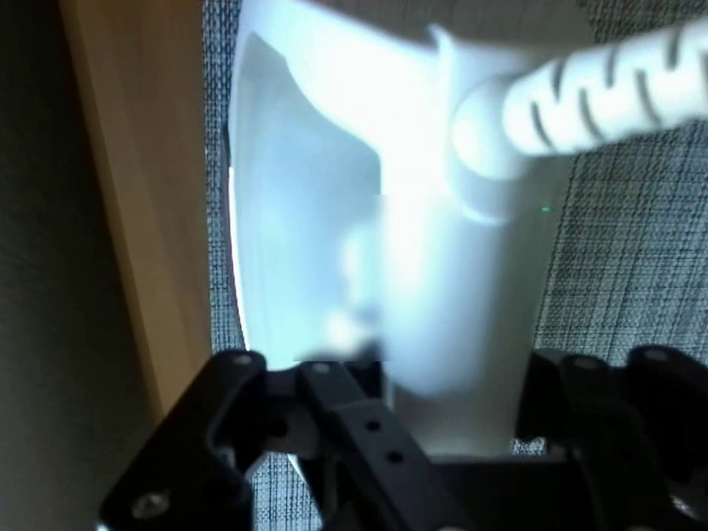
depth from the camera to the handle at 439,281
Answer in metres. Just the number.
0.100

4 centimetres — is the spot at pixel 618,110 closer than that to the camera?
no

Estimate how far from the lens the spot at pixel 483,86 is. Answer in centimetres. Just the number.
8.2

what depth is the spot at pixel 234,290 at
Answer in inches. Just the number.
9.3

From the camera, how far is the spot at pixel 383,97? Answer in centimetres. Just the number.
9.1

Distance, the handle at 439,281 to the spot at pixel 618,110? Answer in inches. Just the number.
1.6

